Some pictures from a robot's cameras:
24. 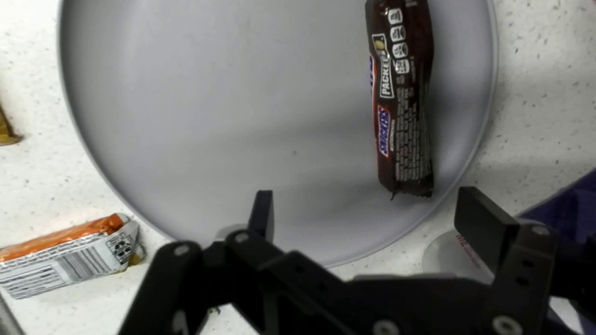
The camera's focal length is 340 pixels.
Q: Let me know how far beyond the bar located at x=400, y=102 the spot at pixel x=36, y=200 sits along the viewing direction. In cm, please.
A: 7.0
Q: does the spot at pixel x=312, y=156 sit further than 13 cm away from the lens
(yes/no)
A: Yes.
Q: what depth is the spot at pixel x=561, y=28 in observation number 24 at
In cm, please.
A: 20.3
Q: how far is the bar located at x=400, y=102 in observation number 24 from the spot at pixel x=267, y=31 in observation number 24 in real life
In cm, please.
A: 9.1
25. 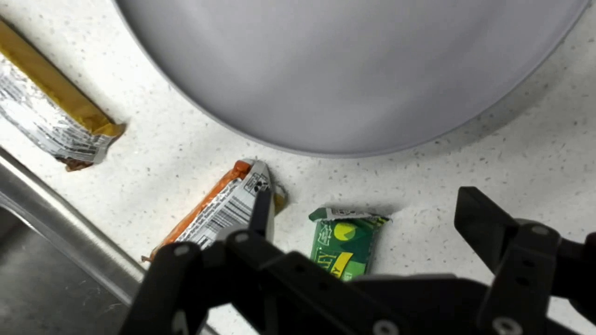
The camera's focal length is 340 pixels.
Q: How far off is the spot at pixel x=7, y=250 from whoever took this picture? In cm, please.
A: 33.4
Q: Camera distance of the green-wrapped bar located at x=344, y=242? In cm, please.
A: 23.4
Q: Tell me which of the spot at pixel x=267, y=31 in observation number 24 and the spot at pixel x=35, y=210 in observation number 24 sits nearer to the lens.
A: spot at pixel x=267, y=31 in observation number 24
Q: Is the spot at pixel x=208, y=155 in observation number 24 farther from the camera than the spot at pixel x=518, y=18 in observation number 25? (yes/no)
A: Yes.
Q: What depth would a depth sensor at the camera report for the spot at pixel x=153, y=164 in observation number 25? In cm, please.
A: 24.6
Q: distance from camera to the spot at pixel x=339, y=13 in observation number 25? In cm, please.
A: 19.4
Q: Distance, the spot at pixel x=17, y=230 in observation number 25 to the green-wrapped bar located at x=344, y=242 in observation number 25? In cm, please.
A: 28.4
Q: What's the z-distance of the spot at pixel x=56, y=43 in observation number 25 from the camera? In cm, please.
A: 21.8
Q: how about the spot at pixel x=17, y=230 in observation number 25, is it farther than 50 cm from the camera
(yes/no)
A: No.
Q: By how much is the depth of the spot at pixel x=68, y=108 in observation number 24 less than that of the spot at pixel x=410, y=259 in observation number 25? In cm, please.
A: 3.6
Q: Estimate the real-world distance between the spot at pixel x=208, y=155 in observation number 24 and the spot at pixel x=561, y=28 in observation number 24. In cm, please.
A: 23.4
